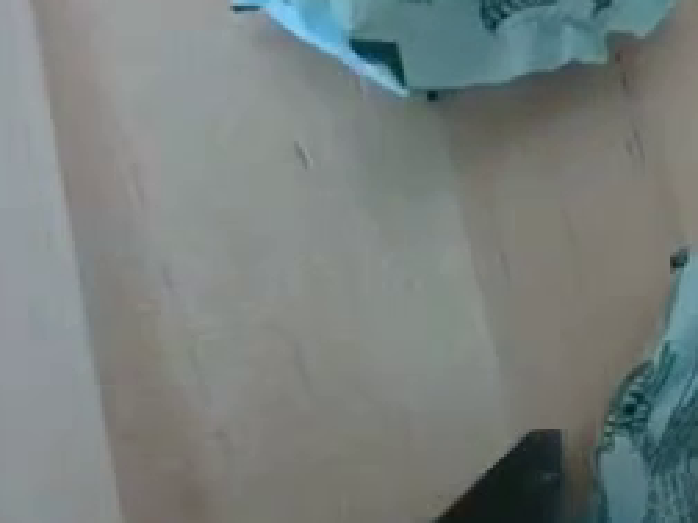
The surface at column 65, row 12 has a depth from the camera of 12.5 cm.
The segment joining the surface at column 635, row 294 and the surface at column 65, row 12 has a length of 8.0 cm.
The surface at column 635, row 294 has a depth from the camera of 11.3 cm.
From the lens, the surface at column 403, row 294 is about 11.4 cm away.
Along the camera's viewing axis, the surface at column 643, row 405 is 10.0 cm out.
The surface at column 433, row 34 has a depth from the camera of 10.4 cm.
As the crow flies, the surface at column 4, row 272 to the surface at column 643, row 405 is 7.6 cm.
